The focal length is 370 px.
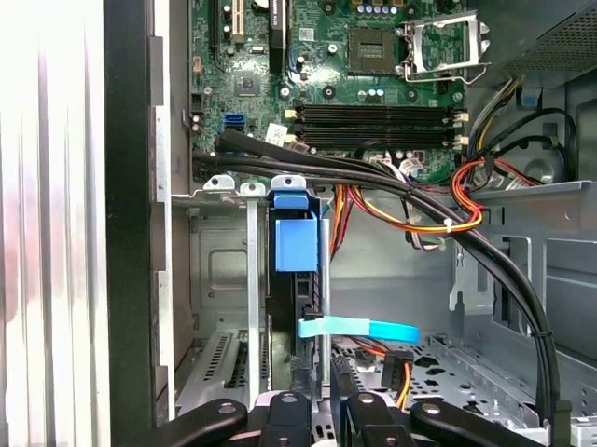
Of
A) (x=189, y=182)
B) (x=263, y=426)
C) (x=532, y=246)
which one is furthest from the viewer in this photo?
(x=189, y=182)

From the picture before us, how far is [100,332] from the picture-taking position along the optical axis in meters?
0.33

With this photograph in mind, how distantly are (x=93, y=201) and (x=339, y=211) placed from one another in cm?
22.0

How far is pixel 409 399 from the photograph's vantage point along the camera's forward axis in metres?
0.24

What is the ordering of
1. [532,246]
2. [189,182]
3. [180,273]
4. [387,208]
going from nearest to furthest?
1. [532,246]
2. [180,273]
3. [189,182]
4. [387,208]

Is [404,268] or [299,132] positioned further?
[404,268]

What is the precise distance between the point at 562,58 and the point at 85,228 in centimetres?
42.1

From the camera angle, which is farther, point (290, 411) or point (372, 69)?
point (372, 69)

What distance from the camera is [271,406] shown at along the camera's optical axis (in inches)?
4.06

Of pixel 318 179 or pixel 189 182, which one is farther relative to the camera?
pixel 189 182

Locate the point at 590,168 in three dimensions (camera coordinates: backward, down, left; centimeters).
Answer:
(-32.2, -5.3, -25.8)

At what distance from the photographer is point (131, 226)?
0.16m

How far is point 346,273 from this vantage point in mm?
346

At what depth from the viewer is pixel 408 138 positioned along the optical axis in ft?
1.07

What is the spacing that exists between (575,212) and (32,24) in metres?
0.45

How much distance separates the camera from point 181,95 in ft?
0.95

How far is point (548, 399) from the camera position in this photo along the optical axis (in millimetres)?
208

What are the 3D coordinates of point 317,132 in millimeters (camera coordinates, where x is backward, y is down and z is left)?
(-318, -82, -16)

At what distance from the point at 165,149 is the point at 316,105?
0.18 m

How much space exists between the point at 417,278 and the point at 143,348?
0.863ft

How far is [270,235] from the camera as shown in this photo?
18.8 centimetres

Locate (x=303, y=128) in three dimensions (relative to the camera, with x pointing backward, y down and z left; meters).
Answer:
(-0.316, -0.085, -0.004)

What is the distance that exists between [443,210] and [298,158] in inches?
4.31
